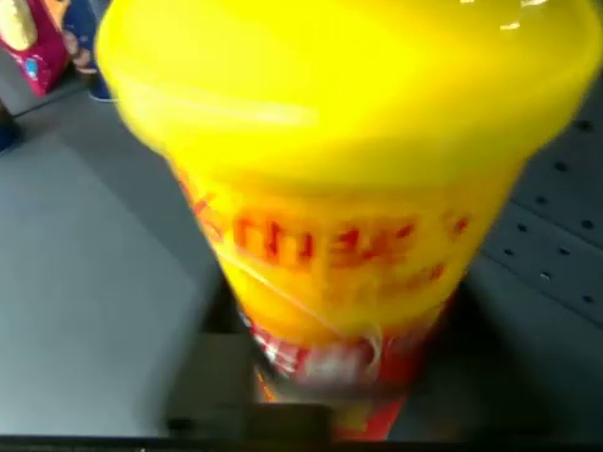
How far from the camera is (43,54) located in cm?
41.7

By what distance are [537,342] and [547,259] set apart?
50mm

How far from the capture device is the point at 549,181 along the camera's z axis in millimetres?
231

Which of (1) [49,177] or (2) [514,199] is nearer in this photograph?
(2) [514,199]

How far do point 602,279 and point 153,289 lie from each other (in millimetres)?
271

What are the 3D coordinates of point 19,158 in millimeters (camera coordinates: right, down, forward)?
(-249, -59, 360)

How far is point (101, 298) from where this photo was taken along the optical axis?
26.7cm

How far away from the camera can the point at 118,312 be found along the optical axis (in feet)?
0.852

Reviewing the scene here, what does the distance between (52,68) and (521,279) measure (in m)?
0.472

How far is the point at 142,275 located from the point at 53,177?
142 millimetres

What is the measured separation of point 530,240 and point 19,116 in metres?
0.461

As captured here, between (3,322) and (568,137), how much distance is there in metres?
0.344

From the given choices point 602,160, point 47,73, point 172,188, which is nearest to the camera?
point 602,160

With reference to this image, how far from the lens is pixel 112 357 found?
240 mm

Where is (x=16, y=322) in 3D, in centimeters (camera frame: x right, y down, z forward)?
(-17.8, 6.0, 25.5)

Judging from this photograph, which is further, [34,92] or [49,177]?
[34,92]

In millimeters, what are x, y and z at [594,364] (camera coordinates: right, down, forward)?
(168, 79, 235)

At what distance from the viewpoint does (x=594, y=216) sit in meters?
0.222

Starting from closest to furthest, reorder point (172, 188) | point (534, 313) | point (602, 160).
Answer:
point (602, 160)
point (534, 313)
point (172, 188)

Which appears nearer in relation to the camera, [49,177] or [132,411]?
[132,411]

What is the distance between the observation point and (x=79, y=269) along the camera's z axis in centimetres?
28.2

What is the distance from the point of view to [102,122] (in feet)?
1.296

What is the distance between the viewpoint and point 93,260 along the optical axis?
11.29 inches
